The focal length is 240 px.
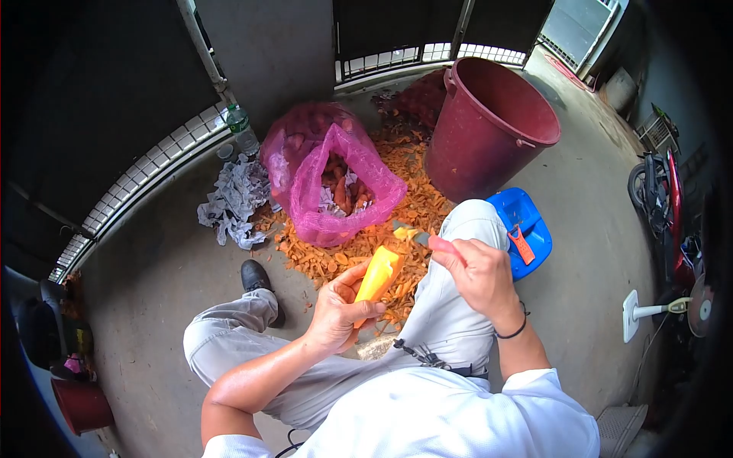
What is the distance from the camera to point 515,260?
582mm

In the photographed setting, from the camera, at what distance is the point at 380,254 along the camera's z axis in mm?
314

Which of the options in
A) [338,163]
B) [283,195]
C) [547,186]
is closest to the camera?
[283,195]

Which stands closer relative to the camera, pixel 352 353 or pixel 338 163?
pixel 352 353

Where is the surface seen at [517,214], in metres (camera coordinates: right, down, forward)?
(0.512, -0.060, 0.655)

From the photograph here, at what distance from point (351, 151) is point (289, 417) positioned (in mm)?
722

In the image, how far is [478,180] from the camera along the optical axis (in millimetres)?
780

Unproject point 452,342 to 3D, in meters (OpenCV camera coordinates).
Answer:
(0.169, 0.210, 0.390)

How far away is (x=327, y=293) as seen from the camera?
31.0 centimetres

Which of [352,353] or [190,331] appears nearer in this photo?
[190,331]

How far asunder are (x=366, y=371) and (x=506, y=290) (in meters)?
0.309

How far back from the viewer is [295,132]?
0.796 meters

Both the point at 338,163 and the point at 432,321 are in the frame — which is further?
the point at 338,163

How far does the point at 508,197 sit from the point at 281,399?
0.808 meters

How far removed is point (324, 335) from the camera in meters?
0.281

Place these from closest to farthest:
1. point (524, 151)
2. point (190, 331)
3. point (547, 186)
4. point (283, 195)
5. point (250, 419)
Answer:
point (250, 419), point (190, 331), point (524, 151), point (283, 195), point (547, 186)

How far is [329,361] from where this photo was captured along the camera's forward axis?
1.479 ft

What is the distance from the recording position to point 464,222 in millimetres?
450

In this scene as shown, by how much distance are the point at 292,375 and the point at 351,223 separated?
0.485 meters

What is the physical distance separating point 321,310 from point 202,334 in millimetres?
250

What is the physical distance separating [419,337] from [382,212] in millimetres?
406

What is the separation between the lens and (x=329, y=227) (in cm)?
72.1

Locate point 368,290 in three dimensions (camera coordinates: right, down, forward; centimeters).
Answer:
(0.7, 7.8, 31.1)
